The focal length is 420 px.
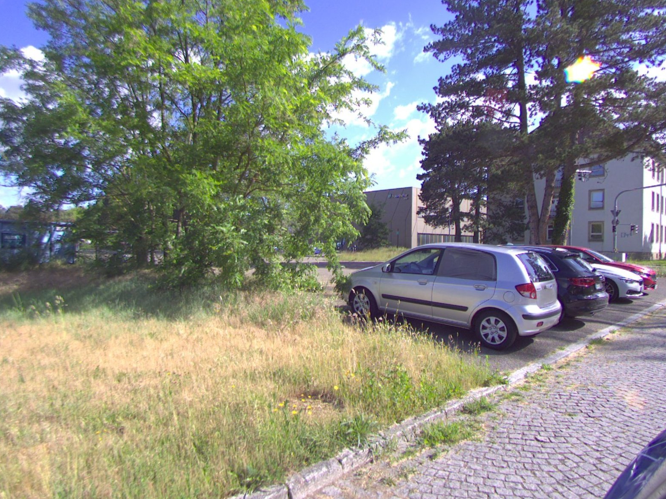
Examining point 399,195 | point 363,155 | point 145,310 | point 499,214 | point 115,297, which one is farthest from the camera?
point 399,195

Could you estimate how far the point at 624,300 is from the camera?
12293 millimetres

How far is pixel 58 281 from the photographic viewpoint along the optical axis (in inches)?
380

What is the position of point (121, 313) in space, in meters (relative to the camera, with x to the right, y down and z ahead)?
(-3.48, 1.02, 6.81)

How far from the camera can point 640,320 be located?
9450 mm

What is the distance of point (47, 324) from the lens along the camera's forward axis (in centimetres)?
603

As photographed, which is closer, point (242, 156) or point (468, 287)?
point (468, 287)

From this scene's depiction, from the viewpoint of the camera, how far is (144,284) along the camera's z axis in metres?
8.77

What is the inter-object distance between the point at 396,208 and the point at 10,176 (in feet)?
199

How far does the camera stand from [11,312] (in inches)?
244

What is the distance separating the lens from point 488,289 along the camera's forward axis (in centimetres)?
640

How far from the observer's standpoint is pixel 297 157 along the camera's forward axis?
26.7ft

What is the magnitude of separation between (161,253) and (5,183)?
4149 mm

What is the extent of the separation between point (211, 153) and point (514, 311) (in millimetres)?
5908

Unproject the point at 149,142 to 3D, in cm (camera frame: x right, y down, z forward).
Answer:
(-346, -195, 781)

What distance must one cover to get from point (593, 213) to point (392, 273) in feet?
164

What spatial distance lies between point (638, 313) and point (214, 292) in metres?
9.61

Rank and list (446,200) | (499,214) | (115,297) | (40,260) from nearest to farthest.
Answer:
(115,297) → (40,260) → (499,214) → (446,200)

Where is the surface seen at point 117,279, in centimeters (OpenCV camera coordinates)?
(-478, 64, 916)

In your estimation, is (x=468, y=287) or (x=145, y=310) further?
(x=145, y=310)

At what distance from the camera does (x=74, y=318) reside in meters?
6.67

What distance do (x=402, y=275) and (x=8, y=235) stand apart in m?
13.3

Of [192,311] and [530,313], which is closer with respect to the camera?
[530,313]
